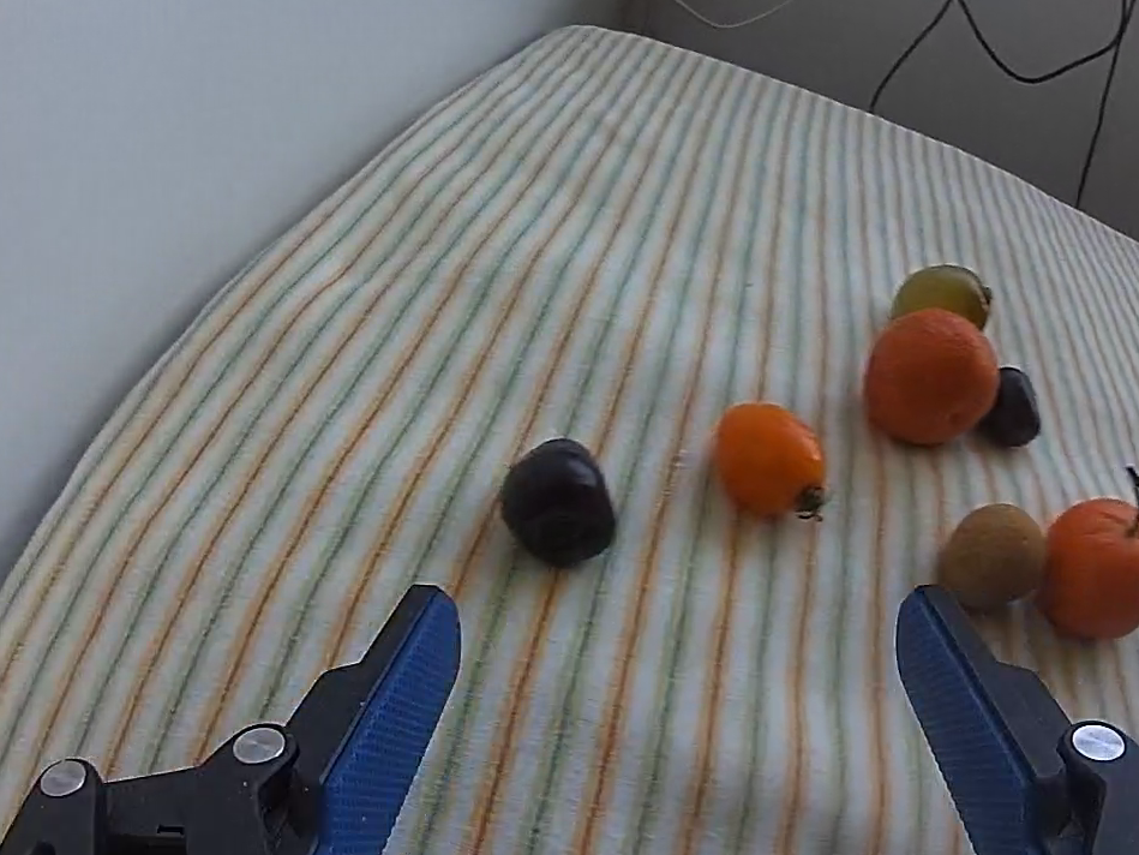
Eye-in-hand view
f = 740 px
(1) Tell me how wide the small orange fruit at pixel (x=768, y=456) is.
Solution: 1.0 inches wide.
(2) The dark plum at pixel (x=557, y=502) and the small orange fruit at pixel (x=768, y=456): distance?
Solution: About 2.1 inches, straight-line.
(3) How wide does the dark plum at pixel (x=557, y=502) measure?
Solution: 0.9 inches
(4) Seen from the camera, which is farther off, the small orange fruit at pixel (x=768, y=456) or the dark plum at pixel (x=557, y=502)?
Solution: Probably the small orange fruit.
